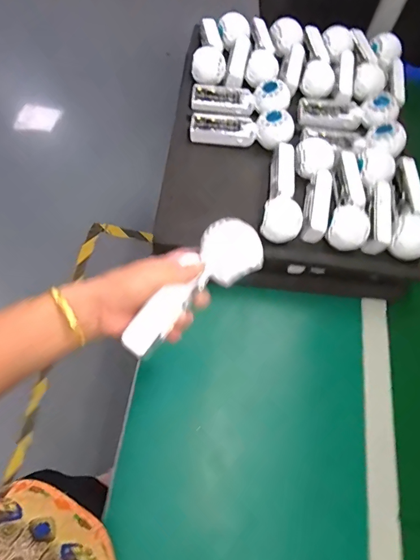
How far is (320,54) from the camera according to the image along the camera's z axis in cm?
75.7

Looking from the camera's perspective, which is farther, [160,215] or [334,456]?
[160,215]

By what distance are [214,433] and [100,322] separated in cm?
30.6

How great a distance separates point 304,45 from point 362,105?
167mm

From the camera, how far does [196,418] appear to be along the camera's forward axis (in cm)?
59.1

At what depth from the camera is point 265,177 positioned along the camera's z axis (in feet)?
2.187

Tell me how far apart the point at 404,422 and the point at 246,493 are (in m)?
0.240

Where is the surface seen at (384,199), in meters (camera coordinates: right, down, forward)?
(0.270, -0.125, 0.610)

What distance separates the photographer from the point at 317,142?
2.154 ft

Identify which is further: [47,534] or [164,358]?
[164,358]

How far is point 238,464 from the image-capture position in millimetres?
568

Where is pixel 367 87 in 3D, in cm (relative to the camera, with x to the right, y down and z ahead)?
(29.3, -35.9, 73.2)

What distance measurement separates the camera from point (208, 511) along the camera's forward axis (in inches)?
21.38

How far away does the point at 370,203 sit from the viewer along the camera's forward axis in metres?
0.619

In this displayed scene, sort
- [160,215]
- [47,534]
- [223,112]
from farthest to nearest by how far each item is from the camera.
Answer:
[223,112] > [160,215] > [47,534]

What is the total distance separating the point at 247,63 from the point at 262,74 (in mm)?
40

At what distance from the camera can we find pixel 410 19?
125.0 cm

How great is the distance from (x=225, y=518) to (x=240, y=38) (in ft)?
2.696

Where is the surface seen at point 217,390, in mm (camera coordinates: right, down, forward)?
(12, 169, 602)

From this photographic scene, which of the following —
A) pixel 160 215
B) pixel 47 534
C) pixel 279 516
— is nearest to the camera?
pixel 47 534

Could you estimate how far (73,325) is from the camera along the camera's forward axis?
1.175 feet

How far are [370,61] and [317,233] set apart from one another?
40.0 centimetres

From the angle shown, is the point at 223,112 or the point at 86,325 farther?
the point at 223,112
